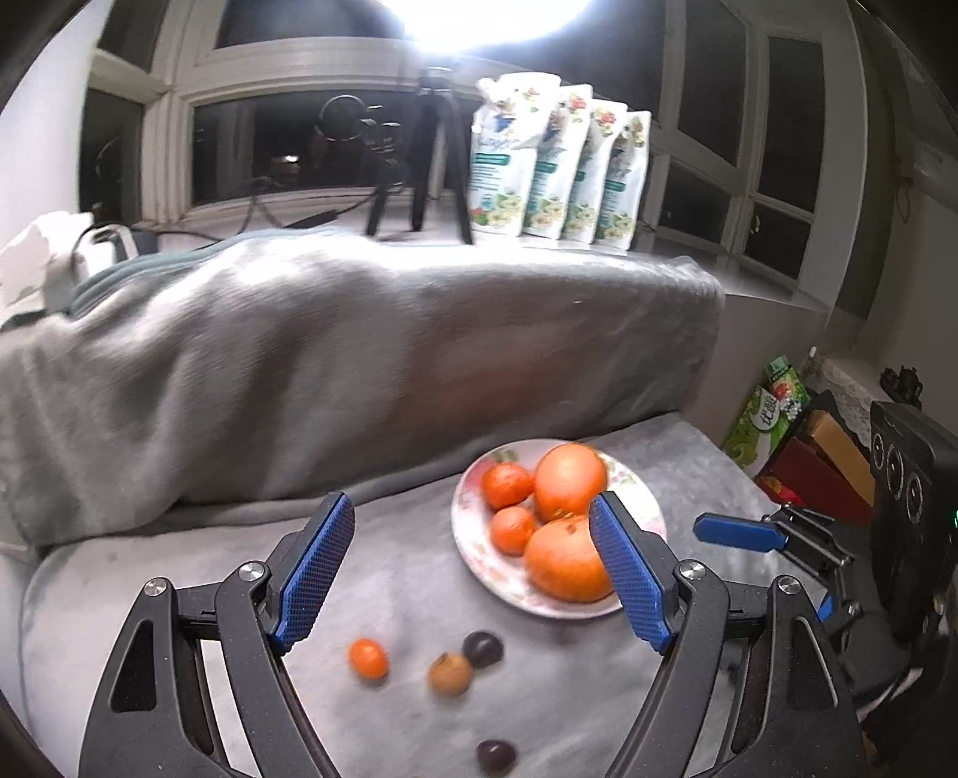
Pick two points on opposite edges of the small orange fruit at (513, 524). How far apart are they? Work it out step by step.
Real size ≈ 3.7 cm
Edges: (499, 550), (524, 507)
Size in pixels = √((524 − 499)² + (550 − 507)²) = 50 px
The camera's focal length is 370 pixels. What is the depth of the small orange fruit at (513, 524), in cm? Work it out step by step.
Distance = focal length × real size / size in pixels = 370 × 3.7 / 50 = 27.4 cm
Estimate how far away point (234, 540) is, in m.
0.238
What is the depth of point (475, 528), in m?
0.266
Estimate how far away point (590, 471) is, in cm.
27.1
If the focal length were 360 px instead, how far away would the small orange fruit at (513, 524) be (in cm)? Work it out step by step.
Distance = focal length × real size / size in pixels = 360 × 3.7 / 50 = 26.6 cm
